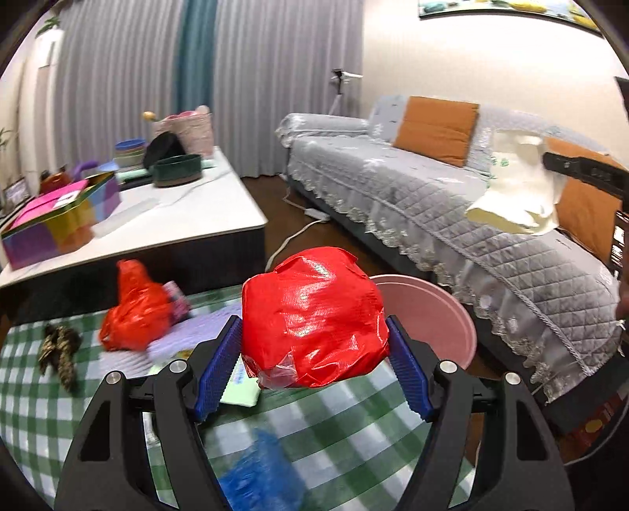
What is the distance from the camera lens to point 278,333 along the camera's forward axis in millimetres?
99

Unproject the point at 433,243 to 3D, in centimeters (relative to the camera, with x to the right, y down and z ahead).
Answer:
(35.8, -3.8, 67.0)

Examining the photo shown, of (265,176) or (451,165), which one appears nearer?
(451,165)

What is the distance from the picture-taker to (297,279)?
0.375 feet

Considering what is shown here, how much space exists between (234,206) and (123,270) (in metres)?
0.22

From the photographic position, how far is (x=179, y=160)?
549 mm

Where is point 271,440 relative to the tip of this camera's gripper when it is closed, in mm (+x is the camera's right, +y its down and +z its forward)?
(-31, 98, 5)

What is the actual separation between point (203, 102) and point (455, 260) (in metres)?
2.03

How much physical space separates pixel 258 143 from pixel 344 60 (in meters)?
1.22

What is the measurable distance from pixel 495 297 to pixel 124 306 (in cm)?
74.3

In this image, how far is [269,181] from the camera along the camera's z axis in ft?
6.66

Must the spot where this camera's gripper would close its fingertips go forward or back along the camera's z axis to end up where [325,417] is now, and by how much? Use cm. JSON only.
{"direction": "forward", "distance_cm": 7.2}

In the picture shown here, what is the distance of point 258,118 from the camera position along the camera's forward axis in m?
1.82

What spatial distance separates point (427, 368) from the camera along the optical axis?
7.3 centimetres

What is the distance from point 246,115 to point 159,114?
2.492ft

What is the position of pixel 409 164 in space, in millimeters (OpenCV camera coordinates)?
(372, -361, 856)

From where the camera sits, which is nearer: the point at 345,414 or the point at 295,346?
the point at 295,346

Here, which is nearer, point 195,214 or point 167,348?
point 167,348

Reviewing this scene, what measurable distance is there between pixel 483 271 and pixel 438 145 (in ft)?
2.92

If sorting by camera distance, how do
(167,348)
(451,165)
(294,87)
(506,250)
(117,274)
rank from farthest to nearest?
(294,87) → (451,165) → (506,250) → (117,274) → (167,348)

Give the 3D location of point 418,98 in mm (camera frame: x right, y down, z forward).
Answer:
(655, -997, 1186)

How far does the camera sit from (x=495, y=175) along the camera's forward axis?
199 mm

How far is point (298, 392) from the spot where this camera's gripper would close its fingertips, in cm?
14.5

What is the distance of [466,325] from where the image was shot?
0.36 meters

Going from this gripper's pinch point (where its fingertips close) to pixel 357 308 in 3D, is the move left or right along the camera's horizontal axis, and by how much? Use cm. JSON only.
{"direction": "right", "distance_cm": 2.0}

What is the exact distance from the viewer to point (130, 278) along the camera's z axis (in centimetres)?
20.9

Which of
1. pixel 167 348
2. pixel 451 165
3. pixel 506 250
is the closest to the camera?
pixel 167 348
